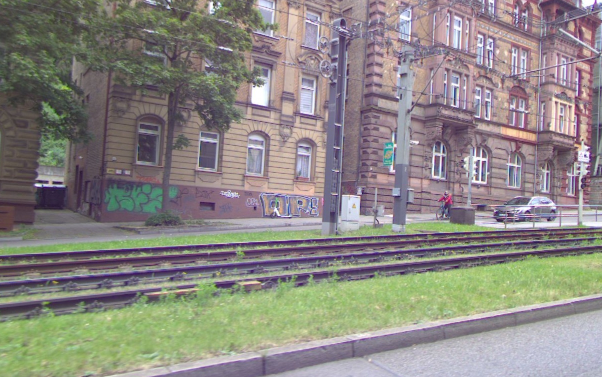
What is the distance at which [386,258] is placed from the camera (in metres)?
10.3

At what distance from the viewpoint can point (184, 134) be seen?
2344 cm

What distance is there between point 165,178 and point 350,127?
1484cm

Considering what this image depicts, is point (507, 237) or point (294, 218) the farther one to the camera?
point (294, 218)

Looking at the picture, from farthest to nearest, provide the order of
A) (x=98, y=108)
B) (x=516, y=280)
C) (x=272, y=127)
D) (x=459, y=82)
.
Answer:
(x=459, y=82) → (x=272, y=127) → (x=98, y=108) → (x=516, y=280)

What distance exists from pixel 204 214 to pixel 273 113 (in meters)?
6.45

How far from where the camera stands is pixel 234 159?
24.9 meters

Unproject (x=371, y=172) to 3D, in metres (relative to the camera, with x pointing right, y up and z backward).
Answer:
(4.27, 0.92, -30.02)

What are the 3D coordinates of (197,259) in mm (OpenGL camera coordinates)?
(-2071, -1349, -9760)

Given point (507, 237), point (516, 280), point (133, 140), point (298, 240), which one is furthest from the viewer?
point (133, 140)

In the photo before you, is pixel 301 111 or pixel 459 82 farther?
pixel 459 82

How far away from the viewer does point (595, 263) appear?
949 centimetres

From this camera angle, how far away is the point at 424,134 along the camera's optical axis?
32.3 m

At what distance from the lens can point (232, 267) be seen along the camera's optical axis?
8232 millimetres

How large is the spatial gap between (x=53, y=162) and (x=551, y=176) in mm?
40902

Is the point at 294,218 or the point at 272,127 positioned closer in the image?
the point at 294,218

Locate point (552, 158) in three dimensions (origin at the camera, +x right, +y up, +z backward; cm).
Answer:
(2065, 233, -4096)

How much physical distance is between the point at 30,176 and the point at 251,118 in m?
10.6

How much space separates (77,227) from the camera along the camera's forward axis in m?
18.3

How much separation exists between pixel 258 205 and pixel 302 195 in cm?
278

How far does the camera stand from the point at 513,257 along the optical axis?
10.3 metres

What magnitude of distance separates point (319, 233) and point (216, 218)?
878 cm

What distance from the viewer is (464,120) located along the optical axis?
109 feet
